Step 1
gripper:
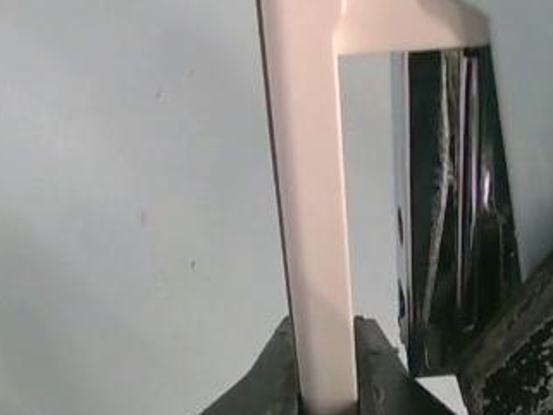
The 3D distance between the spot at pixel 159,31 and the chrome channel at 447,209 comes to 206 millimeters.
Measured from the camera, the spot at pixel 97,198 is 273 millimeters away.
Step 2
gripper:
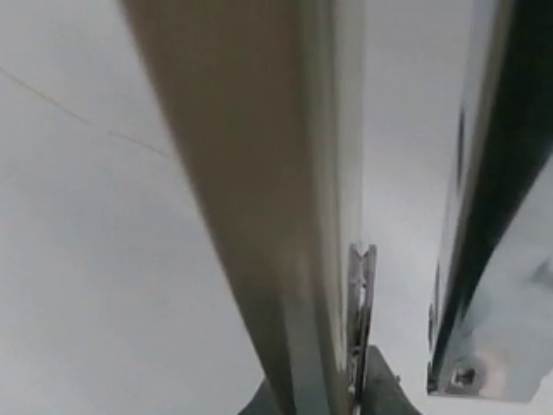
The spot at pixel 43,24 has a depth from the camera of 232 millimeters.
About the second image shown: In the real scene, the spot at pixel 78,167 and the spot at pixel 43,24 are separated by 48 millimeters, point to point.
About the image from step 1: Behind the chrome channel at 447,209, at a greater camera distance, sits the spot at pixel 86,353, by 170 millimeters.
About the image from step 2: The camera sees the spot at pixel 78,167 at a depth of 235 millimeters.
